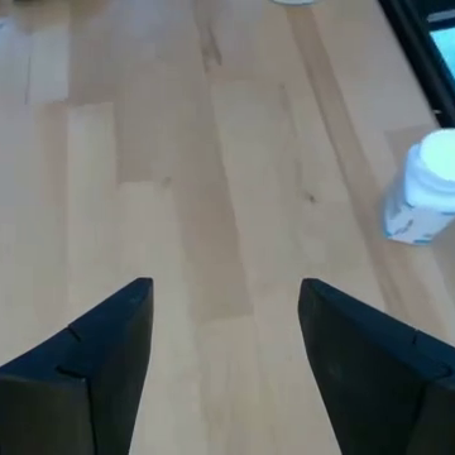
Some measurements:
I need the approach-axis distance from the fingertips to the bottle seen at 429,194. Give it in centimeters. 15.5 centimeters
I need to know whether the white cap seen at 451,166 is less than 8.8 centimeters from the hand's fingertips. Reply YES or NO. NO
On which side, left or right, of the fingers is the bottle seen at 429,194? right
